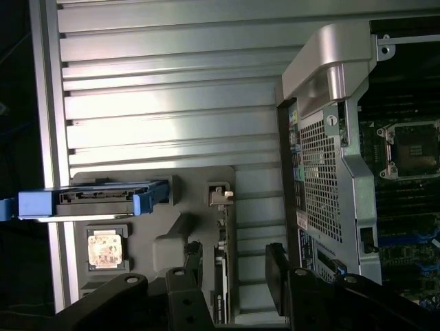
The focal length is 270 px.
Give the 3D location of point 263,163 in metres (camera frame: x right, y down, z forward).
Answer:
(0.061, -0.008, 0.374)

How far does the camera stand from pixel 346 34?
20.4 cm

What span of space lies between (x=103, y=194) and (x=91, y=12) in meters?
0.29

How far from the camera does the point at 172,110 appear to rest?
1.222 feet

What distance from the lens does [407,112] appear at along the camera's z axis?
355 millimetres

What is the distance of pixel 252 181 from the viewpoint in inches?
14.74

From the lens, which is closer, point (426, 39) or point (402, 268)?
point (426, 39)

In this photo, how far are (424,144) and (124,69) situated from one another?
0.42 meters

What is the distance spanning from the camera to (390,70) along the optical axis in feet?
1.04

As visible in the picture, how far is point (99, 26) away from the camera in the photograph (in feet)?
1.22

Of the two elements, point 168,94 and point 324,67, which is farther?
point 168,94

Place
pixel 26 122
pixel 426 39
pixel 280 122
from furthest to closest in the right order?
pixel 26 122 > pixel 280 122 > pixel 426 39

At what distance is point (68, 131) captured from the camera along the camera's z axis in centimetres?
37.1

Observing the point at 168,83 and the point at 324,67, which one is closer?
the point at 324,67

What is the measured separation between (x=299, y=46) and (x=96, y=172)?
0.33 meters

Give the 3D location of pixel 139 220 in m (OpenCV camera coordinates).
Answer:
(-0.109, 0.070, 0.367)

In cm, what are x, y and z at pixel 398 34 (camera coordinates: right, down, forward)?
(13.8, -10.4, 20.6)

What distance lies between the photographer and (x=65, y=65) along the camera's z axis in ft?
1.23

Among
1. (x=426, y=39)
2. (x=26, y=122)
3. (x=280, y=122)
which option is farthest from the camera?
(x=26, y=122)

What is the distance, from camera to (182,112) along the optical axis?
1.224 feet

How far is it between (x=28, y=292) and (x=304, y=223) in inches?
53.93

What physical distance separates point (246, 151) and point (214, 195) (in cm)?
14.0

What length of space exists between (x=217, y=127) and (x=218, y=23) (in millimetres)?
144
